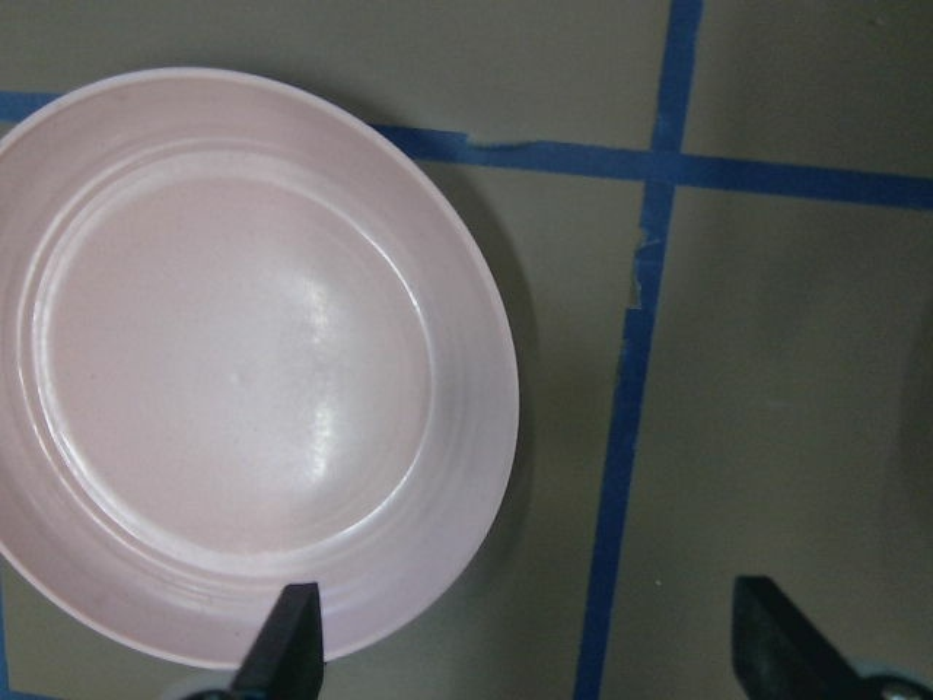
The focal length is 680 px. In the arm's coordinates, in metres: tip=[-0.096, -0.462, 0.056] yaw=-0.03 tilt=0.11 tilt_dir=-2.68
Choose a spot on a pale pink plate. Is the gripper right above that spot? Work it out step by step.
Pale pink plate: pixel (260, 387)
Where the gripper would land: (528, 473)
Error right in the image: about -0.096 m
Error up in the image: about 0.033 m
Image right, in the arm's axes = (cos(yaw), sin(yaw)) = (cos(-0.03), sin(-0.03)) = (1.000, -0.030)
Image up, in the arm's axes = (-sin(yaw), cos(yaw)) = (0.030, 1.000)
Move = error right * image right + error up * image up = -0.096 * (1.000, -0.030) + 0.033 * (0.030, 1.000) = (-0.095, 0.036) m
Goal = tip + move = (-0.096, -0.462) + (-0.095, 0.036) = (-0.191, -0.426) m
Length of the move = sqrt((-0.095)^2 + 0.036^2) = 0.102 m
Lined up (within 0.02 m)? 0.102 >= 0.02, so no
